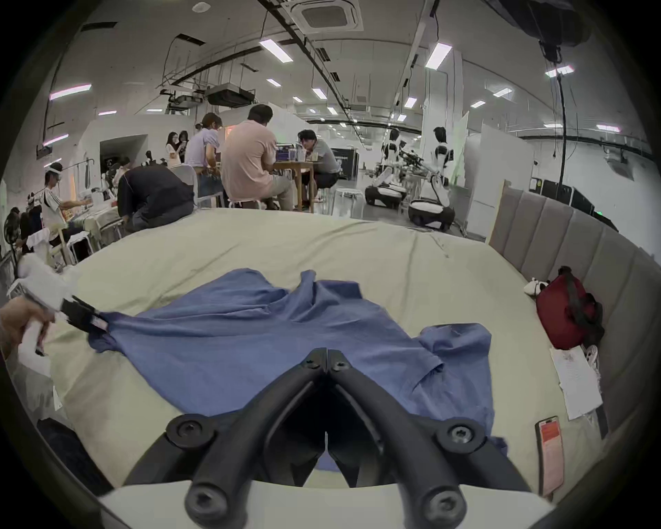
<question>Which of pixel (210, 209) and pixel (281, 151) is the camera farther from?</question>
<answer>Pixel (281, 151)</answer>
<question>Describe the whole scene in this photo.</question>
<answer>A blue garment is spread out on a bed with a pale cover, with a black gripper in the foreground and another gripper holding the garment at the left. Behind the bed is a large white room with ceiling lights, where several people sit around tables and some wheeled robots stand. A red bag, some paper and a phone lie on the right side of the bed.</answer>
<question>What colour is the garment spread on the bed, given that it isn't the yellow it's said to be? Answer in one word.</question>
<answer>Blue</answer>
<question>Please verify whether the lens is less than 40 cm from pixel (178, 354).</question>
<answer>Yes</answer>
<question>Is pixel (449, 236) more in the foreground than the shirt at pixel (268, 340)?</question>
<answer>No</answer>
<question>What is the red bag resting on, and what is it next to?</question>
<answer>On the bed, next to the padded headboard</answer>
